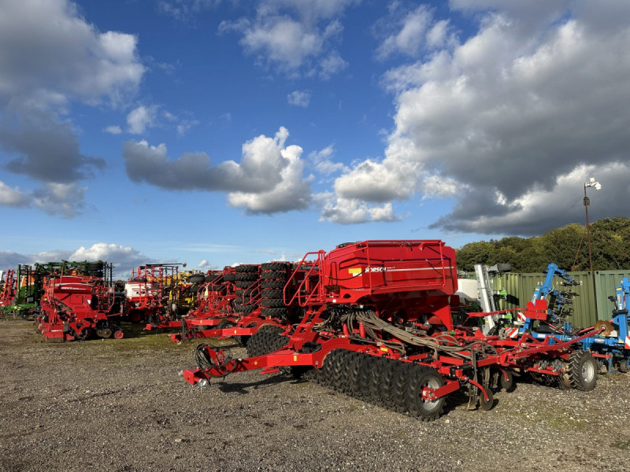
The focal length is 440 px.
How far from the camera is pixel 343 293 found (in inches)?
361

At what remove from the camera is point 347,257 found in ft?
30.1

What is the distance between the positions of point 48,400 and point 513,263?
51479 millimetres

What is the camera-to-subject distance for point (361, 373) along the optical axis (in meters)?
7.51

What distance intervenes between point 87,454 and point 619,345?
9776 mm

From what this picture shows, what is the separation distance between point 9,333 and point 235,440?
17947mm

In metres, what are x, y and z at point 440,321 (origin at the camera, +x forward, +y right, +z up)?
(9.70, 2.74, -1.87)

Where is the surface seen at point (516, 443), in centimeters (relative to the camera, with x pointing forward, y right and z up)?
(573, 259, -268)

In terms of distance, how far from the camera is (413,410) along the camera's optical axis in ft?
21.4

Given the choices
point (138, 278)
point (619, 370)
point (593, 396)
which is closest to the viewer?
point (593, 396)

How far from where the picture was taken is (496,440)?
580 cm

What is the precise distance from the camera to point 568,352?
27.5 feet

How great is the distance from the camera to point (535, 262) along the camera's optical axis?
1858 inches

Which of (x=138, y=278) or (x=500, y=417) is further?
(x=138, y=278)

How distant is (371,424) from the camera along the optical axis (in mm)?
6453

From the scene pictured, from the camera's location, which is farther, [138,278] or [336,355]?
[138,278]

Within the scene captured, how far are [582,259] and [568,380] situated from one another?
40770mm

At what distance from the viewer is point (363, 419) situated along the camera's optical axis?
6660 mm

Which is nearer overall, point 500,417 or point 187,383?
point 500,417

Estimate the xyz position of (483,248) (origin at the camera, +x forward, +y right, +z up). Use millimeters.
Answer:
(57062, 21704, -1568)

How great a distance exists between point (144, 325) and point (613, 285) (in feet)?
65.9

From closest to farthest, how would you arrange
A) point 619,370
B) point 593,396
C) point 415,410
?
point 415,410, point 593,396, point 619,370

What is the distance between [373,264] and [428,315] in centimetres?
217
